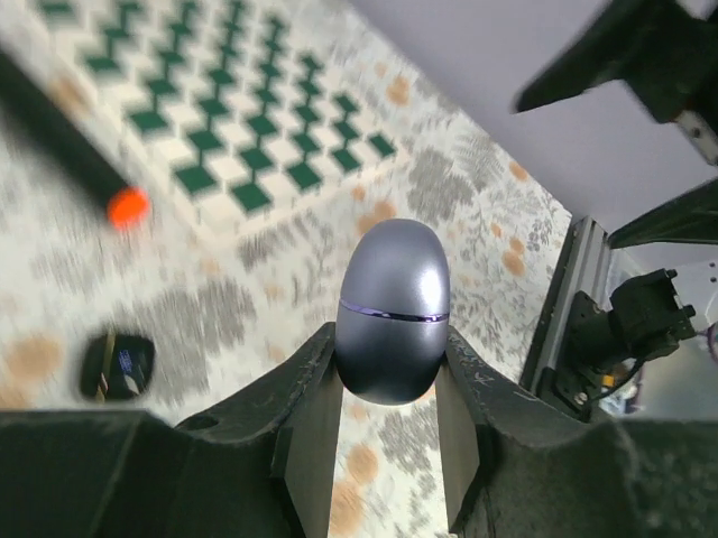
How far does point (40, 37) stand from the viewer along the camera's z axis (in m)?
0.471

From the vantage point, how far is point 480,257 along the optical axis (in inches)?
24.43

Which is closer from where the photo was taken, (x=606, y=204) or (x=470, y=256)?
(x=470, y=256)

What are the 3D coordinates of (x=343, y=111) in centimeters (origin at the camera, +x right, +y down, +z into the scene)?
(-1.8, -20.8, 63.9)

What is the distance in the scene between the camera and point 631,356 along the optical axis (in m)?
0.557

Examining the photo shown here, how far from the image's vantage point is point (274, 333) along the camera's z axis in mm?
424

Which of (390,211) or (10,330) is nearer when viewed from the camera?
(10,330)

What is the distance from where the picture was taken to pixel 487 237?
25.66 inches

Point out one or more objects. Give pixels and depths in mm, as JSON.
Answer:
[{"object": "small black oval case", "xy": [117, 365], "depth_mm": 331}]

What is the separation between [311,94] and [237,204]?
0.738ft

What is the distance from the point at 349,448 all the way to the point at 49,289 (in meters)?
0.256

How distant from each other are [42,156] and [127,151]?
0.065 metres

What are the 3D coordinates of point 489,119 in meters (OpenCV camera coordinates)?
(0.226, -0.257, 0.815)

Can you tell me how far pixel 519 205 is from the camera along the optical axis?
736 millimetres

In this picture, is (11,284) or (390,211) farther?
(390,211)

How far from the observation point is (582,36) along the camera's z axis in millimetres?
224

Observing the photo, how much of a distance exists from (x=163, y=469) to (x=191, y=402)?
34.5 cm

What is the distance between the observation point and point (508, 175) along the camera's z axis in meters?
0.770
